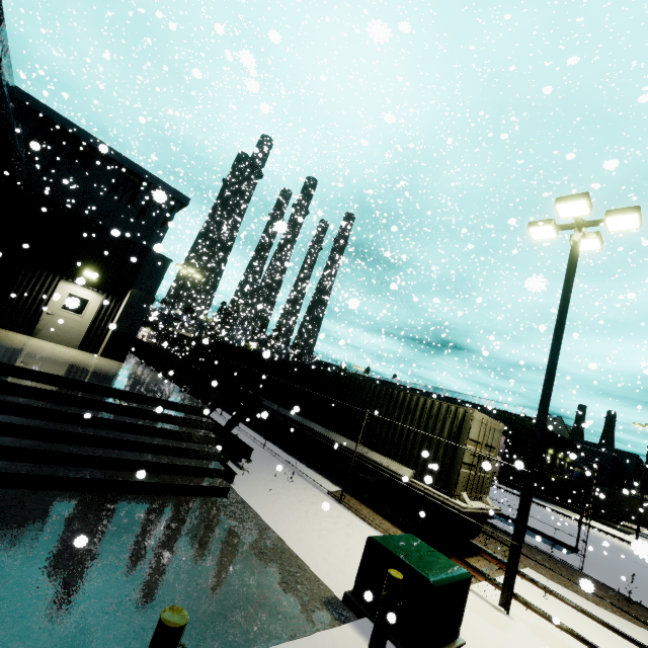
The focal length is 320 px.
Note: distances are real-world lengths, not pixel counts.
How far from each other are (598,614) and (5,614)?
12.9 meters

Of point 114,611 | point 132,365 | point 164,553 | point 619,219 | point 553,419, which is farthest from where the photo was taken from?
point 553,419

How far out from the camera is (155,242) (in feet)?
94.8

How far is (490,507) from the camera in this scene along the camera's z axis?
10109 mm

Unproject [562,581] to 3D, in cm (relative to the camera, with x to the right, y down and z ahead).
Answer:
(745, 805, 1012)

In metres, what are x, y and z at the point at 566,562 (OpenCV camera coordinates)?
(9.56, 9.40, 12.77)

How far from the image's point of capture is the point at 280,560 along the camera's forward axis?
6082 millimetres

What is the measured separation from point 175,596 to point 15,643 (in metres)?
1.67

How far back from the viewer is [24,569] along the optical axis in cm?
394

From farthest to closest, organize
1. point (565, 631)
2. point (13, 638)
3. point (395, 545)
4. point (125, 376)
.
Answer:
point (125, 376)
point (565, 631)
point (395, 545)
point (13, 638)

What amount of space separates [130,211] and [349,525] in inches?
1177

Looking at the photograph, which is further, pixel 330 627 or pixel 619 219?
pixel 619 219

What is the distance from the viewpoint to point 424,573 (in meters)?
4.96

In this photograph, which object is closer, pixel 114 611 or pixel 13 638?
pixel 13 638

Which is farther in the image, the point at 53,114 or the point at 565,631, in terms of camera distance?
the point at 53,114

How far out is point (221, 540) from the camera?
604 centimetres

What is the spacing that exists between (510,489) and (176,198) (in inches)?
1728

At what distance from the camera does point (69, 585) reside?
3.93 metres

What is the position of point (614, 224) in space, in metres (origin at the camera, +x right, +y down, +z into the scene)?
(7.61, -2.62, 8.50)

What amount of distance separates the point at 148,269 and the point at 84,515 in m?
11.3

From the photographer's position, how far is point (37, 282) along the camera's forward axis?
12.2 meters

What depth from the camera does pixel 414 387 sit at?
1911 inches

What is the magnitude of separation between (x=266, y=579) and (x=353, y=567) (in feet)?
8.03
